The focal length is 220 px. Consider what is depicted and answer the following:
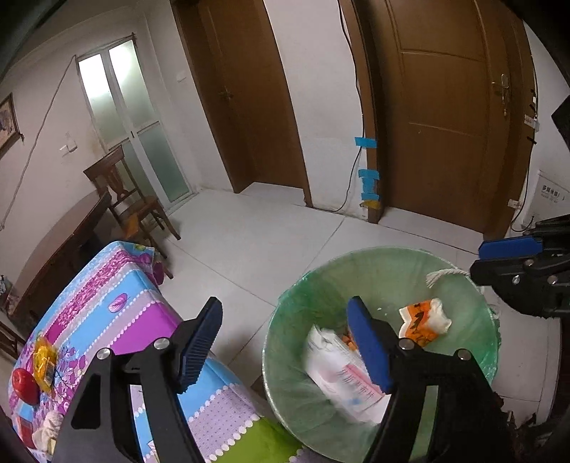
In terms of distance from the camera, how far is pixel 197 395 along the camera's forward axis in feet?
0.50

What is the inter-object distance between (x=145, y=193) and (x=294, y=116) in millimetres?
1648

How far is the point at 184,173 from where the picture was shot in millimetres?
2066

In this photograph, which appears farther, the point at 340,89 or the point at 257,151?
the point at 257,151

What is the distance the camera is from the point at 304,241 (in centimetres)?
127.9

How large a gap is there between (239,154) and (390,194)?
1303 mm

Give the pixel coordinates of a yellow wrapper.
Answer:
(45, 360)

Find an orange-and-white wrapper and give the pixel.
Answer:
(423, 320)

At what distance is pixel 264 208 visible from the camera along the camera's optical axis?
164.6 cm

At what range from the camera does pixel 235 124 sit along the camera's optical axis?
164.2 cm

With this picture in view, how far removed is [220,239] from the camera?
1.49 meters

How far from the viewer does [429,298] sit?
223 millimetres

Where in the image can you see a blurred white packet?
(338, 377)

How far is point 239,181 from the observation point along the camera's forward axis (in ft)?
6.30

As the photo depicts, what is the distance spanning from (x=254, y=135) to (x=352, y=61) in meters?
1.07

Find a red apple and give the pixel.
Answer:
(25, 385)

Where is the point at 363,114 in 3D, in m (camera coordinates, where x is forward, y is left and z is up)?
(0.858, -0.371, 0.605)

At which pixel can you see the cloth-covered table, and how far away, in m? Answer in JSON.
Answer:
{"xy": [124, 302], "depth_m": 0.257}

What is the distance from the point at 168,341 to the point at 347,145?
116.8 cm

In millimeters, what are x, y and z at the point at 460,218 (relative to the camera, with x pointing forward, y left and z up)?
(1025, -1082, 145)

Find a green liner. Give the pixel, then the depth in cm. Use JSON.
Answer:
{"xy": [385, 281], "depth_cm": 25.7}

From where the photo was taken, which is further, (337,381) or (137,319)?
(137,319)
